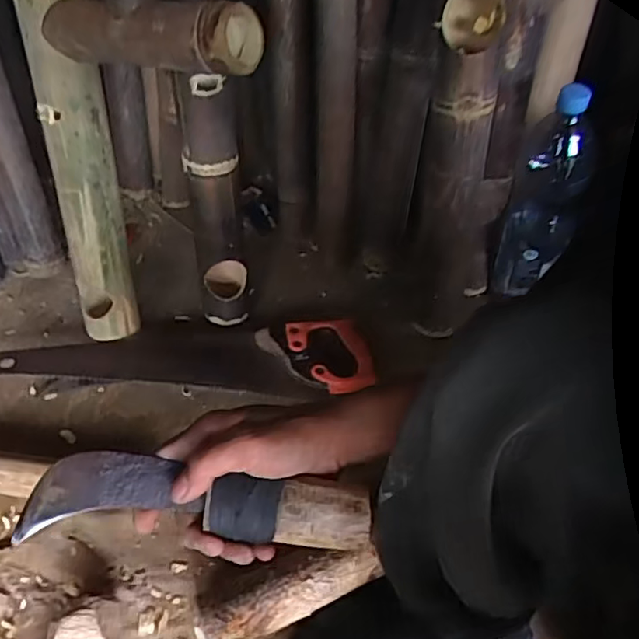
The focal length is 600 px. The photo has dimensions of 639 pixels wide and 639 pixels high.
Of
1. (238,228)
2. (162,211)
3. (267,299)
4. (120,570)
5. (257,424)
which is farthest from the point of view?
(162,211)

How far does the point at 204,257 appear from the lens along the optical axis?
82.6 centimetres

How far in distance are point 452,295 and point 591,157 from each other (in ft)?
0.83

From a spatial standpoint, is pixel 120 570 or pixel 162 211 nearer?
pixel 120 570

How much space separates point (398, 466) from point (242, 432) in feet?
0.34

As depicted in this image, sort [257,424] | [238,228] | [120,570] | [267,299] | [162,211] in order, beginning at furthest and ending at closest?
[162,211], [267,299], [238,228], [120,570], [257,424]

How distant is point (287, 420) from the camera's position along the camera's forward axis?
411 mm

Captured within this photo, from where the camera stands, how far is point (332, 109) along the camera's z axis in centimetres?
81.2

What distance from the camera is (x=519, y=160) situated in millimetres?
749

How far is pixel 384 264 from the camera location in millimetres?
904

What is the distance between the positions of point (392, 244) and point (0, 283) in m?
0.60

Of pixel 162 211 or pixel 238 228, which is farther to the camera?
pixel 162 211

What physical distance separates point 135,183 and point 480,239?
0.57 meters

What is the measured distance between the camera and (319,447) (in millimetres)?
415

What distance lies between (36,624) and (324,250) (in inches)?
23.67

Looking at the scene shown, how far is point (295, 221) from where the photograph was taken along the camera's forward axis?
3.039 ft

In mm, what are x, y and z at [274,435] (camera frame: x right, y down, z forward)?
(-30, 78, 400)

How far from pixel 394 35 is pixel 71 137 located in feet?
1.34

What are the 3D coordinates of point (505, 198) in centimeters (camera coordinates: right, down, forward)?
(24.3, -15.8, 78.4)

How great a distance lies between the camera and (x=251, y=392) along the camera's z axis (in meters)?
0.77

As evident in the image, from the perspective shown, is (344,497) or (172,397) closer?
(344,497)

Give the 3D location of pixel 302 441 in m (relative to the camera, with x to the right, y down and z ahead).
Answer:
(-0.012, 0.082, 0.406)

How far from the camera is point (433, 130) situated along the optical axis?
786mm
